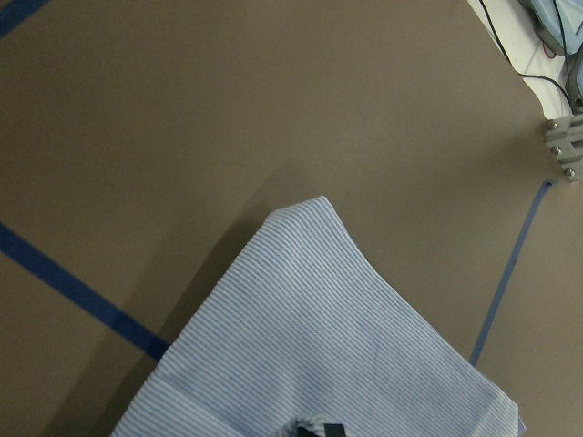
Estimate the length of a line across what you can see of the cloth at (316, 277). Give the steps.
Physical size ~ 13.4 cm
Opposite edges: (316, 198), (316, 411)
Size in the image = 411 - 198 = 213 px
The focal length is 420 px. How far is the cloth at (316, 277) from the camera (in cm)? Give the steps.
Distance from the camera = focal length * physical size / size in the image = 420 * 13.4 / 213 = 26.4 cm
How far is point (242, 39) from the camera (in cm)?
27.4
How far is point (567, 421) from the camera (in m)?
0.434
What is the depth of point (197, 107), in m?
0.255
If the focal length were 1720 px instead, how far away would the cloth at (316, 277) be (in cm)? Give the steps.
Distance from the camera = focal length * physical size / size in the image = 1720 * 13.4 / 213 = 108.2 cm
